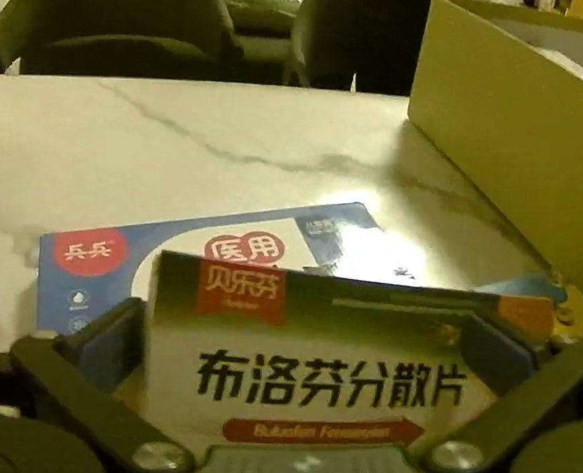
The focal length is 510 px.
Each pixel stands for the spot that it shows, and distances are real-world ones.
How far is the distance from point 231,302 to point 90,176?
22.4cm

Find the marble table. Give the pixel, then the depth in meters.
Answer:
(181,135), 0.352 meters

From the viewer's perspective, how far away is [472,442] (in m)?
0.066

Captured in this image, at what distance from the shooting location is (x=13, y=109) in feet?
1.159

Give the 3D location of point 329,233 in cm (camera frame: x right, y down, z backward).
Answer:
(1.8, -0.2, -24.8)

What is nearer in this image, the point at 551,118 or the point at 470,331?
the point at 470,331

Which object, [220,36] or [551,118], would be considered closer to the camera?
[551,118]

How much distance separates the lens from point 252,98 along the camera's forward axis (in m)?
0.410

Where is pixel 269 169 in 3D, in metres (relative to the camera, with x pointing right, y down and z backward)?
(-0.014, -0.044, -0.332)

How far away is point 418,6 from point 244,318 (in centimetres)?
89.2

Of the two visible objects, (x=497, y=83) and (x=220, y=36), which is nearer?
(x=497, y=83)

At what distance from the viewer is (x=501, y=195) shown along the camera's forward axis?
0.318 m

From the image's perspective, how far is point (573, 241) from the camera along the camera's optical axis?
0.261 m

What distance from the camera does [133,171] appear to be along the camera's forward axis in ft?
1.026

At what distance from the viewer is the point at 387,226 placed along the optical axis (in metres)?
0.299

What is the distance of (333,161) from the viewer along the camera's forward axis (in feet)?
1.146

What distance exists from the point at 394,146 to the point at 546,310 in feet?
0.824

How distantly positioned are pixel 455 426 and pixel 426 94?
1.015 feet

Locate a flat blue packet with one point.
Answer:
[140,259]
